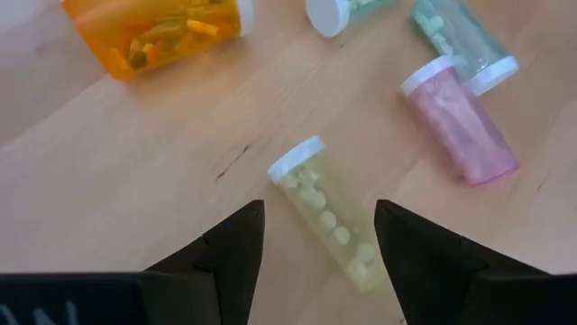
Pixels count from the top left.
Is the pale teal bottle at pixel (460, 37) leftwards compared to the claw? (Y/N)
N
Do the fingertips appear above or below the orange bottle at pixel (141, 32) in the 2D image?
below
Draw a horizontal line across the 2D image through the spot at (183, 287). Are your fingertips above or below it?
above
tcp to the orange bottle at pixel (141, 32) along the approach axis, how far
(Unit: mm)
approx. 44 mm
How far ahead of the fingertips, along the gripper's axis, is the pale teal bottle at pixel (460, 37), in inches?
approx. 3.0 in
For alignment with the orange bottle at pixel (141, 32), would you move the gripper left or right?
left
